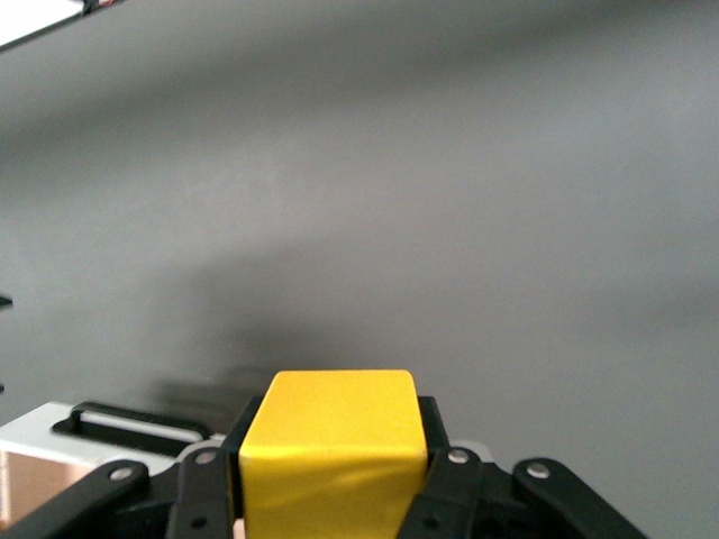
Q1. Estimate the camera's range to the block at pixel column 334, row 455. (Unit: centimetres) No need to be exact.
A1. 11

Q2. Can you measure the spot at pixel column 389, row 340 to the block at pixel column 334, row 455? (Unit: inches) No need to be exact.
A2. 17

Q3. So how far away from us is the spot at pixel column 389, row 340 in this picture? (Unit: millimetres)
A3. 538

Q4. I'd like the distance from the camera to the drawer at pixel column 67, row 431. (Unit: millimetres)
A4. 469

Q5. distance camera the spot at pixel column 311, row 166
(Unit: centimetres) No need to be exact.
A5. 51

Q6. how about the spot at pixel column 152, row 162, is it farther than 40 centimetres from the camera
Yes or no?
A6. yes

